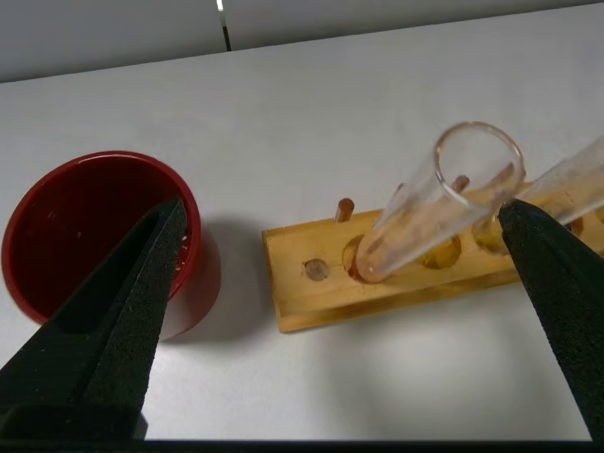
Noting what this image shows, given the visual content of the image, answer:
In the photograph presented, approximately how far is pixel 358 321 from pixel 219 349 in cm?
8.7

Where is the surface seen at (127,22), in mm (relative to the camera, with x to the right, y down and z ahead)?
(-125, -147, 291)

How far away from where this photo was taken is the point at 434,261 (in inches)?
6.95

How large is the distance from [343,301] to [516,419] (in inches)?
5.91

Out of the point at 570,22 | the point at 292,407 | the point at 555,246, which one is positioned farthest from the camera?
the point at 570,22

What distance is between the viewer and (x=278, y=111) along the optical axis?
1.012 ft

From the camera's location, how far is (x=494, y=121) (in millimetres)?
307

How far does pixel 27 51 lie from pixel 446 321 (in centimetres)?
35.0

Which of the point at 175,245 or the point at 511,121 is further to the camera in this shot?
the point at 511,121

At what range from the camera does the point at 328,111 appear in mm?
309

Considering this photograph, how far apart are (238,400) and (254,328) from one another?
1.65 inches

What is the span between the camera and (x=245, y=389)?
0.239 meters

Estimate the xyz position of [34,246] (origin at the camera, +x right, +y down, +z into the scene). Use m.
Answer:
(-0.121, 0.009, 0.185)

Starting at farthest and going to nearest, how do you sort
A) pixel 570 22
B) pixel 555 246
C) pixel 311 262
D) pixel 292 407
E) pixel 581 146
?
1. pixel 570 22
2. pixel 581 146
3. pixel 292 407
4. pixel 311 262
5. pixel 555 246

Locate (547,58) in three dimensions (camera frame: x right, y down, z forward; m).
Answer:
(0.204, -0.140, 0.330)

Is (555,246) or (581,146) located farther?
(581,146)

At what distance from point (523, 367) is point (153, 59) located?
0.349 m

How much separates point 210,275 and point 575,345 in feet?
0.567

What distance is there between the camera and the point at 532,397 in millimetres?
239

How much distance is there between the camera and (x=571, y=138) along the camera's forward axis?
11.90 inches

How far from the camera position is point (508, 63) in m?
0.327

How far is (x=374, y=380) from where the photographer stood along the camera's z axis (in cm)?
24.2

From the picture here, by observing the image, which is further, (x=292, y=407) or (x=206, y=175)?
(x=206, y=175)
